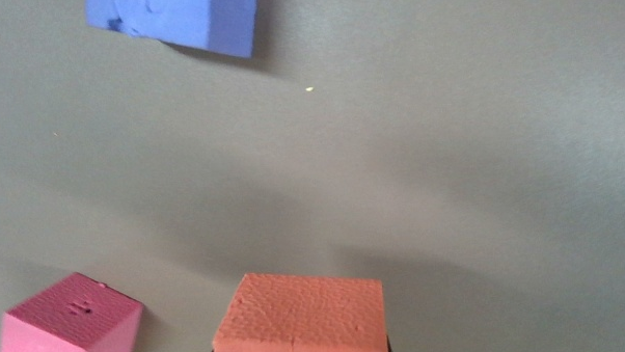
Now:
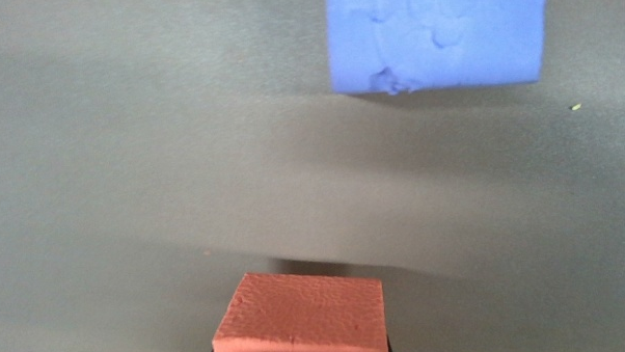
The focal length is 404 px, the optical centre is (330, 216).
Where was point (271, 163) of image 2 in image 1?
[104, 79]
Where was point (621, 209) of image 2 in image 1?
[337, 174]
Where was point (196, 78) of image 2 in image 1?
[58, 1]
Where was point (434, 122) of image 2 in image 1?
[216, 76]
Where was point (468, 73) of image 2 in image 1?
[167, 33]
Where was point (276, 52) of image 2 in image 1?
out of view
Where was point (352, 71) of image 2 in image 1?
[98, 14]
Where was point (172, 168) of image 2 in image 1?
[35, 65]
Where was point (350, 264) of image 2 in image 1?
[150, 169]
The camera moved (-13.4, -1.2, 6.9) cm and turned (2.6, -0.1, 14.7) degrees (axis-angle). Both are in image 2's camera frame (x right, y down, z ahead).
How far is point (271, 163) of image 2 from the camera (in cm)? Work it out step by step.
Match in image 1: (104, 79)
Lens distortion: small
Without the rotation = (104, 79) rotated by (-2.6, 0.1, -14.7) degrees = (83, 160)
Shift in x = 83 - 271 = -188 px
Pixels from centre = 83 - 330 = -247 px
Depth = (focal length · move right - pixels from centre · move ahead) / shift = (404 · (-13.4) - (-247) · 6.9) / (-188) = (-5413.6 - (-1704.3)) / (-188) = -3709.3 / (-188) = 19.7 cm
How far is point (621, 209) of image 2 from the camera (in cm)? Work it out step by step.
Match in image 1: (337, 174)
Lens distortion: small
Without the rotation = (337, 174) rotated by (-2.6, 0.1, -14.7) degrees = (329, 192)
Shift in x = 329 - 621 = -292 px
Pixels from centre = 329 - 330 = -1 px
Depth = (focal length · move right - pixels from centre · move ahead) / shift = (404 · (-13.4) - (-1) · 6.9) / (-292) = (-5413.6 - (-6.9)) / (-292) = -5406.7 / (-292) = 18.5 cm
